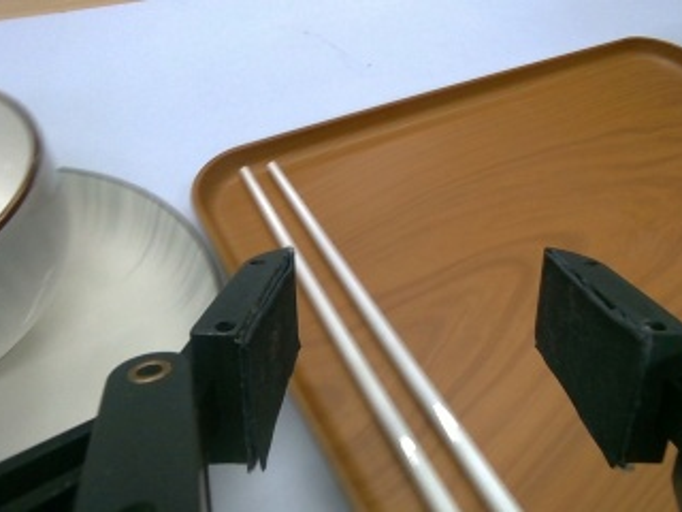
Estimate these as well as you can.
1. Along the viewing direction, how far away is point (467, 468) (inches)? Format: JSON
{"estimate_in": 5.8}
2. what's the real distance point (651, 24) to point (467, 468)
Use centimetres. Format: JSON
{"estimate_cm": 44.0}
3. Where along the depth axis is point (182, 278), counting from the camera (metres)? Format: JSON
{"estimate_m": 0.176}
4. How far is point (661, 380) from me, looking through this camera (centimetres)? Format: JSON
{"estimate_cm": 6.6}
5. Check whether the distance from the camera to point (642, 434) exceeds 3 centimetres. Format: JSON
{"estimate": true}
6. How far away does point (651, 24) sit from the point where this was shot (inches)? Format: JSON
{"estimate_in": 15.5}
